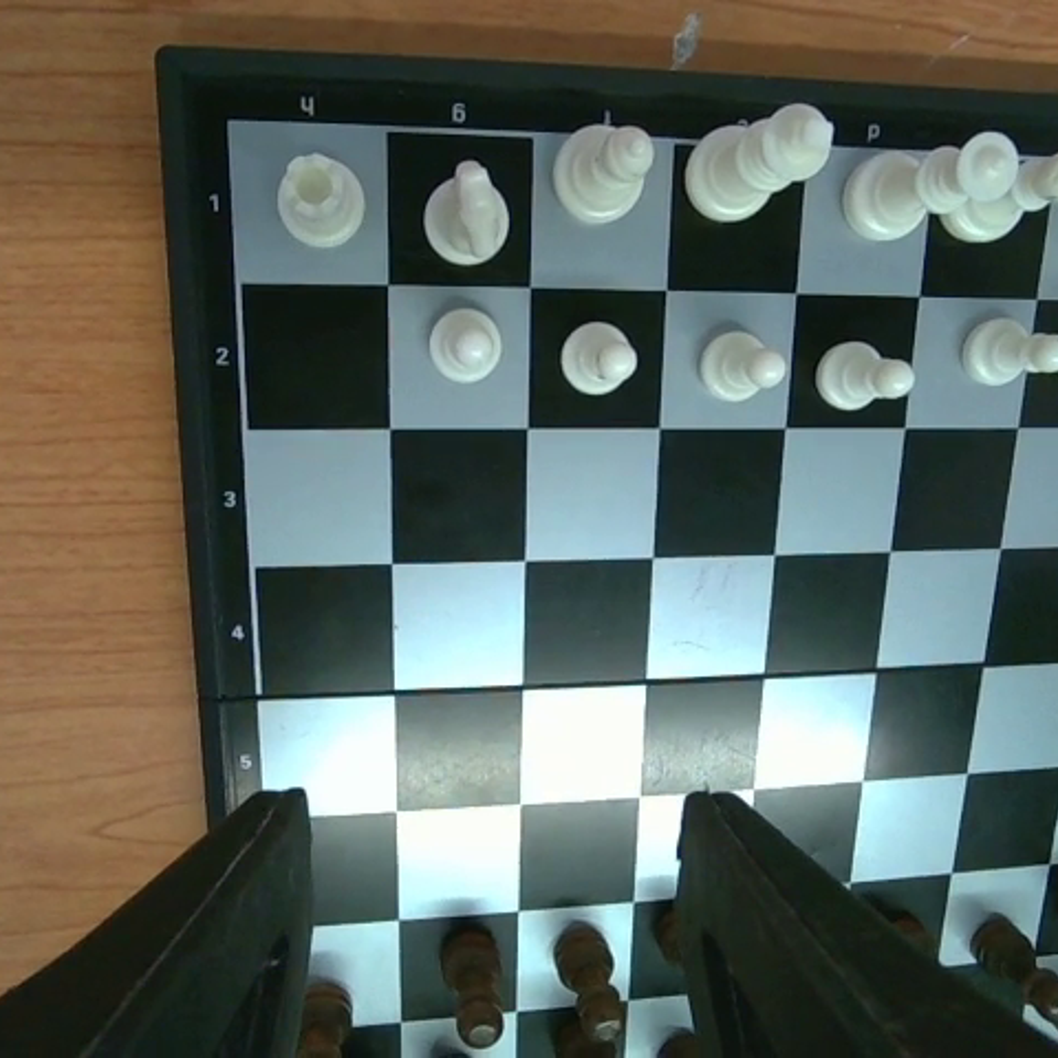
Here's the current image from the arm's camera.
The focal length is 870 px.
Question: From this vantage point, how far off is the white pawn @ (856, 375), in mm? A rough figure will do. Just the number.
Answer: 197

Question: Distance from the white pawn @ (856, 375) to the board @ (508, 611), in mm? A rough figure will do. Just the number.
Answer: 98

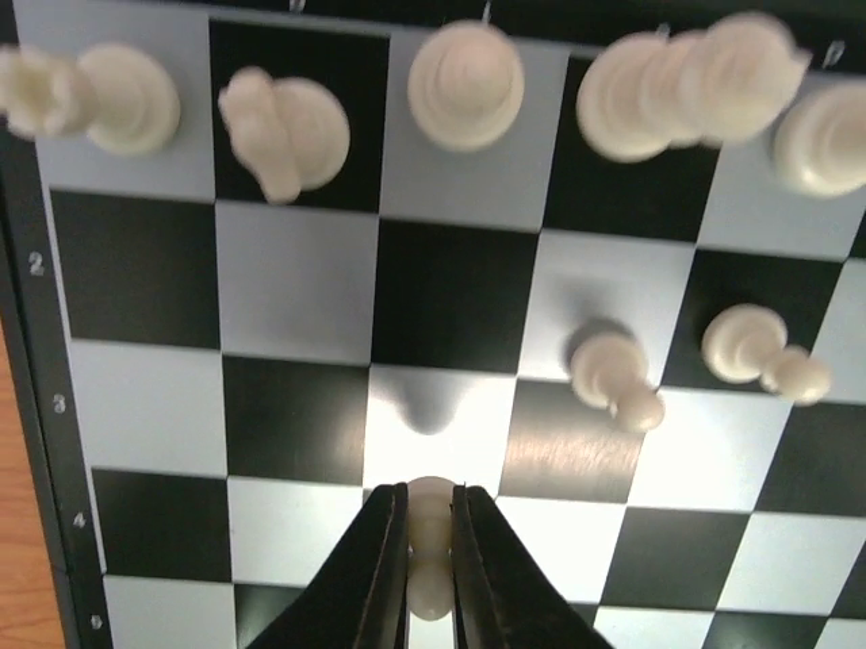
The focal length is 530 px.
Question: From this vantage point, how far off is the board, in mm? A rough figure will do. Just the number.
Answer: 113

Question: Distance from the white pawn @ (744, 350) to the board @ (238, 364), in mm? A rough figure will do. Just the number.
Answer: 103

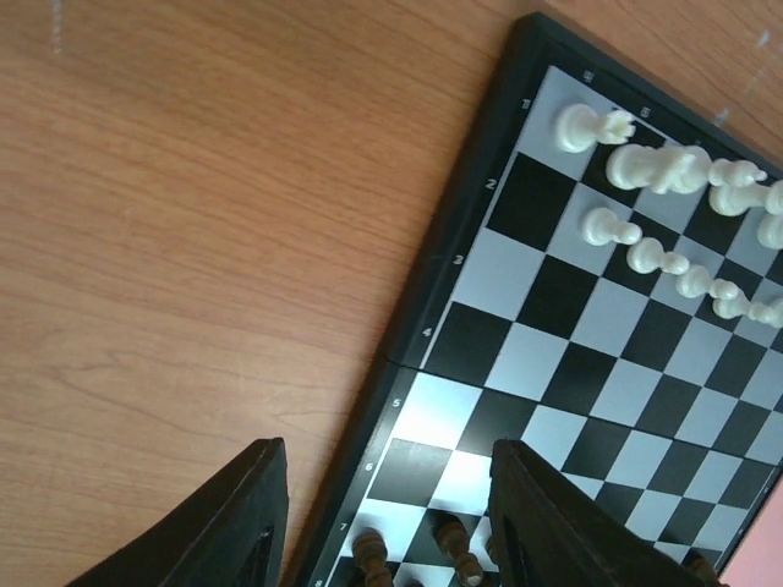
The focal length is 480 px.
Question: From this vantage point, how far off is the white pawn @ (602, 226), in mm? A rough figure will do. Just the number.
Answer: 196

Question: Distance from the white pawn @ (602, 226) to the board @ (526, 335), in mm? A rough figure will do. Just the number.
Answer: 55

